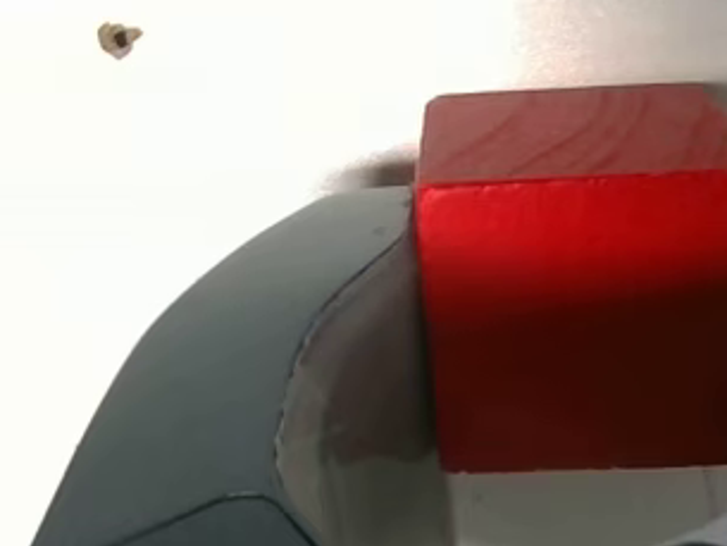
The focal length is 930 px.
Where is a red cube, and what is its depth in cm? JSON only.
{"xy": [592, 222], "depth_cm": 10.2}
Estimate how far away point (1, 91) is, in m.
0.145
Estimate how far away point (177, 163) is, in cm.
14.8
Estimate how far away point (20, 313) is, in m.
0.162
